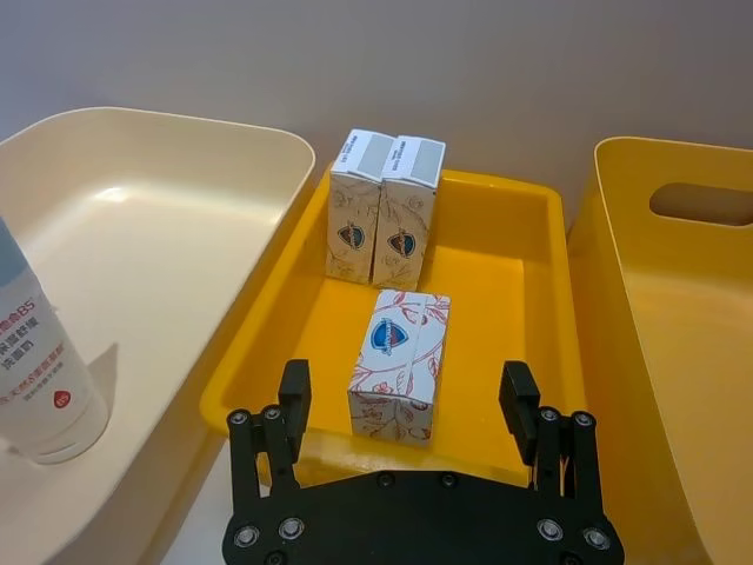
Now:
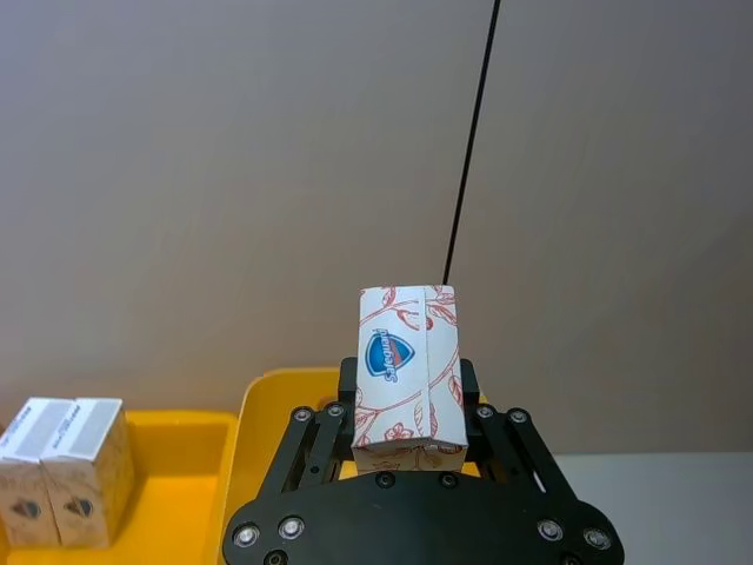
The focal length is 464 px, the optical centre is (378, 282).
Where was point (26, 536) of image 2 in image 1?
[342, 266]
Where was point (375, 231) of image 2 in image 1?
out of view
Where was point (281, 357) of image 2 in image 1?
[635, 119]
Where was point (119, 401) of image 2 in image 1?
[443, 144]
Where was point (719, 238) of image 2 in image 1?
out of view
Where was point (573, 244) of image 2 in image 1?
out of view
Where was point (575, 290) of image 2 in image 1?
out of view
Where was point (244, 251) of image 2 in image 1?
out of view
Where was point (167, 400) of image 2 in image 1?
[475, 162]
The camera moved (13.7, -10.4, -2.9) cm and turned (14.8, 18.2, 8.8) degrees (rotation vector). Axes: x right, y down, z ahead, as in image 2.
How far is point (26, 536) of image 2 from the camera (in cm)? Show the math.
Same point in image 1: (342, 266)
Lens distortion: small
With the camera's turn undone = (342, 266) rotated by (-14.8, -18.2, -8.8) degrees = (189, 411)
Parallax in x = 189 - 26 = 163 px
Pixels from centre = 189 - 378 = -189 px
Depth = (focal length * move right - pixels from centre * move ahead) / parallax = (464 * 13.7 - (-189) * (-2.9)) / 163 = (6356.8 - 548.1) / 163 = 5808.7 / 163 = 35.6 cm
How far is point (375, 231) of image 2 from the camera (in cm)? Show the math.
Same point in image 1: out of view, so can't triangulate
Depth ~ 35.2 cm
